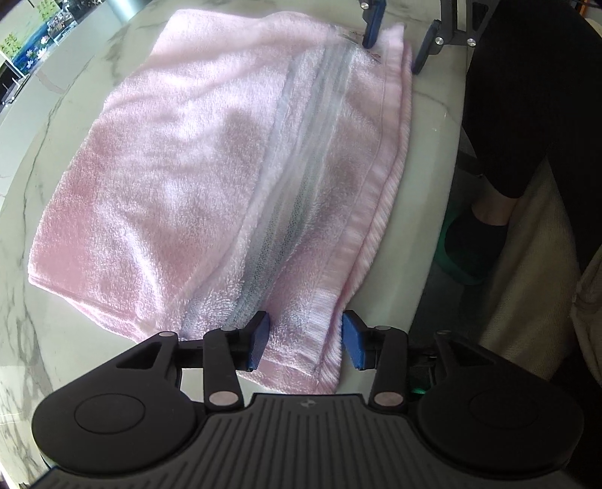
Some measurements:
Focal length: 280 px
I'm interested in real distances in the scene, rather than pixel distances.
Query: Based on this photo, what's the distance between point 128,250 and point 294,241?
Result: The direct distance between point 128,250 and point 294,241 works out to 12.1 centimeters.
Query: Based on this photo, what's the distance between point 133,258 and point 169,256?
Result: The direct distance between point 133,258 and point 169,256 works out to 3.3 centimeters.
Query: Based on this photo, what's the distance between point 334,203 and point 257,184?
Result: The direct distance between point 334,203 and point 257,184 works out to 5.2 centimeters.
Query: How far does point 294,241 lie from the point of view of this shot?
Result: From the viewpoint of this photo, point 294,241 is 17.6 centimeters away.
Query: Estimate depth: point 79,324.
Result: Looking through the camera, point 79,324 is about 19.6 centimeters away.
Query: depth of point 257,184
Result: The image puts point 257,184 at a depth of 18.3 centimeters.
